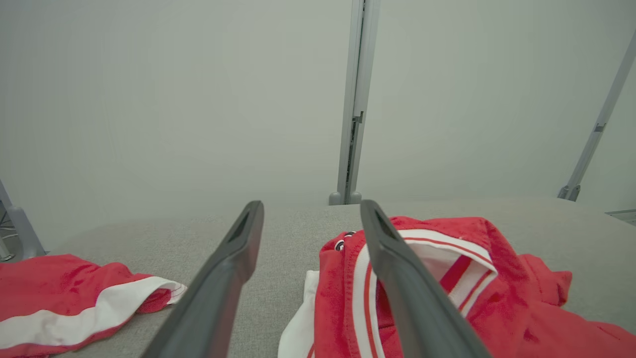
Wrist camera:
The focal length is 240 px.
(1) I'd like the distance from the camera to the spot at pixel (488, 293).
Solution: Around 8 inches.
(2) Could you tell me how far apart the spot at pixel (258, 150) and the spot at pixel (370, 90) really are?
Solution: Around 14 inches.
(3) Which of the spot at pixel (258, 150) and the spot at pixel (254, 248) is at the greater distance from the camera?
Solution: The spot at pixel (258, 150).
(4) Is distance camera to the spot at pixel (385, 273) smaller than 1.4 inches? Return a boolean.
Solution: False
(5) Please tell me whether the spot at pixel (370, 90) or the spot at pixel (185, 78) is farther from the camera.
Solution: The spot at pixel (370, 90).
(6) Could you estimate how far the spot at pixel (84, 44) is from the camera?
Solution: Around 21 inches.
